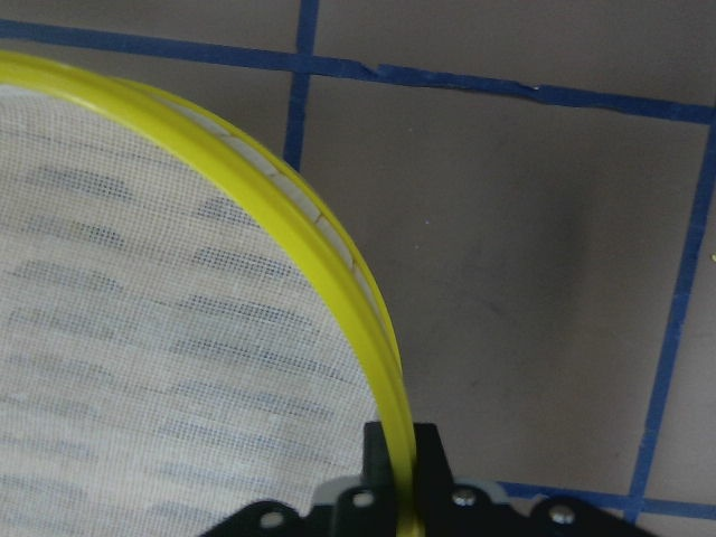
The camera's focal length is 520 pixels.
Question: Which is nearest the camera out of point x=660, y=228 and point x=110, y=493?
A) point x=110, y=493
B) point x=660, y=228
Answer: A

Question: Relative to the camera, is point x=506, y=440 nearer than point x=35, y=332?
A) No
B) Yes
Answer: A

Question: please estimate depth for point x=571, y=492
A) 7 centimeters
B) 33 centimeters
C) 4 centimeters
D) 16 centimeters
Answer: B

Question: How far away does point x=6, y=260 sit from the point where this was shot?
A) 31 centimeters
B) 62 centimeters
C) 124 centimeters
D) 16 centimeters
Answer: D

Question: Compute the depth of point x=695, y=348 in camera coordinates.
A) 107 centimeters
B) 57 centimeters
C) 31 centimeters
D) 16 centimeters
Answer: C

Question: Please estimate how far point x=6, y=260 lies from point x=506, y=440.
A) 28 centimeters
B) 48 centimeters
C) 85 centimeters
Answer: A

